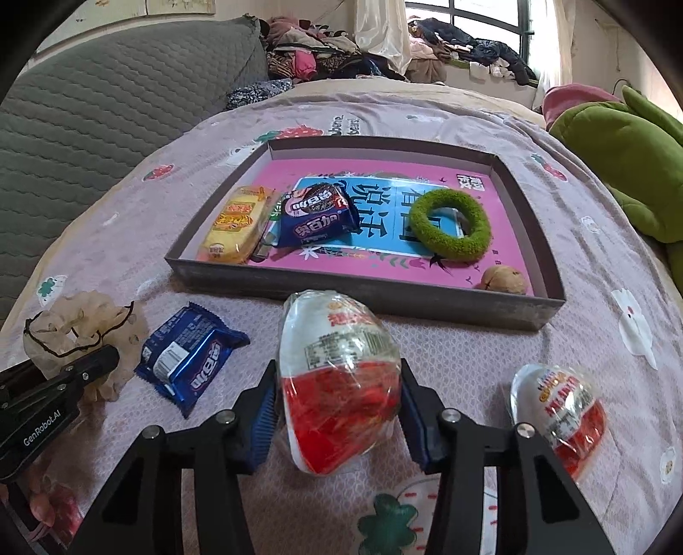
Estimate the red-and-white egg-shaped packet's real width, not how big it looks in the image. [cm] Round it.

4 centimetres

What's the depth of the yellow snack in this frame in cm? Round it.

19 centimetres

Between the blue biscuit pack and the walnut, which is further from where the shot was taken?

The blue biscuit pack

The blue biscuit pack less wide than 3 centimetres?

No

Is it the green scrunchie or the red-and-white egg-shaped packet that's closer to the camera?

The red-and-white egg-shaped packet

